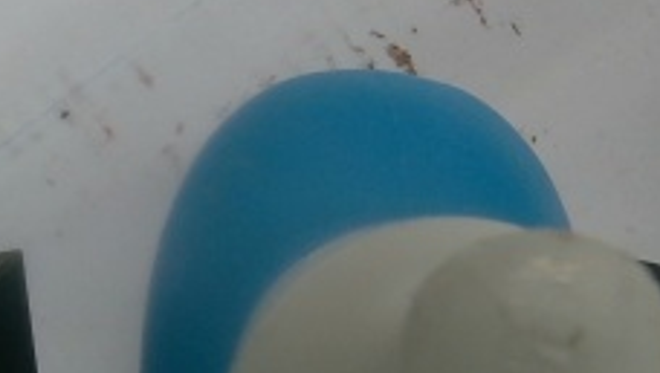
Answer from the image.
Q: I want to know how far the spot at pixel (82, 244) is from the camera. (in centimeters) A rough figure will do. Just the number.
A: 22
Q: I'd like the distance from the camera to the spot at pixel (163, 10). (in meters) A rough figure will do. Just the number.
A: 0.23
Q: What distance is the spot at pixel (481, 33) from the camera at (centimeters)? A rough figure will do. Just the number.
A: 24
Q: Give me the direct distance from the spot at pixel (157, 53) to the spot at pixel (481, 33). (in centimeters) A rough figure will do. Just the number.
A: 12
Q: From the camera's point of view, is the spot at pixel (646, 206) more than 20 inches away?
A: No
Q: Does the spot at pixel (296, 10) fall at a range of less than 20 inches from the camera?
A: Yes
